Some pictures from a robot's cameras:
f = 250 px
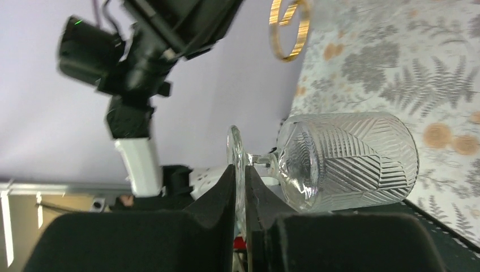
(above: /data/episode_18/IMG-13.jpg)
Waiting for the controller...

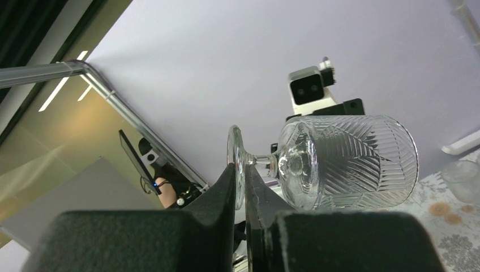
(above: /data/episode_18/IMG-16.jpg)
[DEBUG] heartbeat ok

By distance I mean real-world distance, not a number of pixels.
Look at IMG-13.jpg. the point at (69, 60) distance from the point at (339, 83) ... 544 millimetres
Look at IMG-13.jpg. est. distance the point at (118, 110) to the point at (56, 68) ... 476 millimetres
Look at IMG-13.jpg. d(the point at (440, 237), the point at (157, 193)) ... 491 millimetres
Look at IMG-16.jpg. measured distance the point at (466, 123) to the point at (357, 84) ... 329 millimetres
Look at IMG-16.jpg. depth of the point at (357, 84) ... 675 millimetres
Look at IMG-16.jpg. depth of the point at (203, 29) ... 678 millimetres
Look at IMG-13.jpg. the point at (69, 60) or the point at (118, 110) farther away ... the point at (118, 110)
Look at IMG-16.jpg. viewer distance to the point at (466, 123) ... 678 millimetres
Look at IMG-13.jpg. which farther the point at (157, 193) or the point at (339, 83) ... the point at (339, 83)
